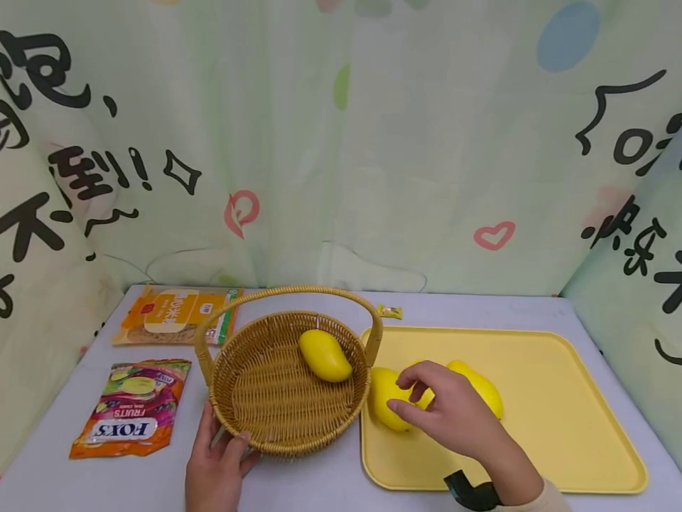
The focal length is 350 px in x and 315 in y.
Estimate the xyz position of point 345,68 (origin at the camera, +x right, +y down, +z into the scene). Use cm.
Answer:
(0.6, -29.4, 48.9)

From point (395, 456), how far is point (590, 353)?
47.5 cm

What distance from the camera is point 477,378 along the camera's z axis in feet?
1.90

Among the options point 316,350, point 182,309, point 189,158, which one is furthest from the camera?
point 182,309

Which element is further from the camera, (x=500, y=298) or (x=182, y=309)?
(x=500, y=298)

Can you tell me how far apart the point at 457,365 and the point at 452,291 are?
23.1cm

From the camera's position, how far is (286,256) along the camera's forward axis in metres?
0.74

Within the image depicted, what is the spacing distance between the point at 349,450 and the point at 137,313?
19.20 inches

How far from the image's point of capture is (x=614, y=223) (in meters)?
0.68

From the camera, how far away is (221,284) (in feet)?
2.56

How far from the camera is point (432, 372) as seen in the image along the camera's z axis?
0.42 m

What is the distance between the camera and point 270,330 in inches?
25.75

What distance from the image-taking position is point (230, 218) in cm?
62.5

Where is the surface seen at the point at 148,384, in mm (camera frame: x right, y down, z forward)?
(-317, 234, 576)

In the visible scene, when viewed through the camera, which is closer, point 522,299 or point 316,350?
point 316,350

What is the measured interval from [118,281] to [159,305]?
0.11 meters

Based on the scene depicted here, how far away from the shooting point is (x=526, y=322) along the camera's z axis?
0.75m

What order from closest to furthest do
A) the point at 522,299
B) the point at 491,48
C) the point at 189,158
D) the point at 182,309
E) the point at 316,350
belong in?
the point at 491,48 → the point at 189,158 → the point at 316,350 → the point at 182,309 → the point at 522,299

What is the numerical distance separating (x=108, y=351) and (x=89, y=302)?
0.11 m

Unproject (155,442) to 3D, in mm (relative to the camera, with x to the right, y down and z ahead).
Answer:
(-280, 312, 527)

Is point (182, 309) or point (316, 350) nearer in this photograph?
point (316, 350)

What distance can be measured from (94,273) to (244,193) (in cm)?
31.4

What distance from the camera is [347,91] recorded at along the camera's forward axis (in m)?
0.52
